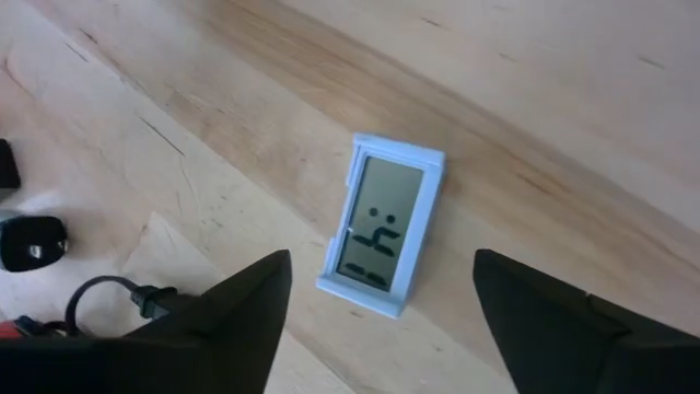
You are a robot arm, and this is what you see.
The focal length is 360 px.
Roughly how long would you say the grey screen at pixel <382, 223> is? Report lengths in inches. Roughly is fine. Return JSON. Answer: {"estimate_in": 2}
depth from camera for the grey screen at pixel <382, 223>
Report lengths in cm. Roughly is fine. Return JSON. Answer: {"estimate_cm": 13}
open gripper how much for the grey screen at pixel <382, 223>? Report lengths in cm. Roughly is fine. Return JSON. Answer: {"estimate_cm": 2}
